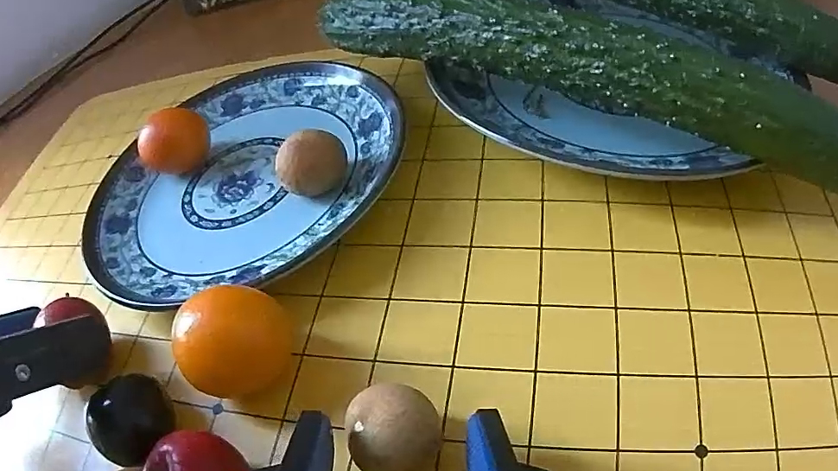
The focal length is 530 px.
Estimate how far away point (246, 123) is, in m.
0.246
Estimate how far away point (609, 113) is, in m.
0.199
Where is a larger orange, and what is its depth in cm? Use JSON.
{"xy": [232, 340], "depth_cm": 14.0}
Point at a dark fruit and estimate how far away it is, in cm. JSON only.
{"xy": [131, 417], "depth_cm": 13.7}
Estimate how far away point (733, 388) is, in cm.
12.9
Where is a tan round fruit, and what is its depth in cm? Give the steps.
Position in the image: (312, 161)
Opposite edges: (275, 164), (351, 164)
Span in pixels = 351 - 275 = 76 px
Physical span ≈ 2.8 cm
Depth = focal length * physical span / span in pixels = 530 * 2.8 / 76 = 19.5 cm
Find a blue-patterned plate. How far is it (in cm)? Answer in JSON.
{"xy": [160, 235], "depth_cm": 20.9}
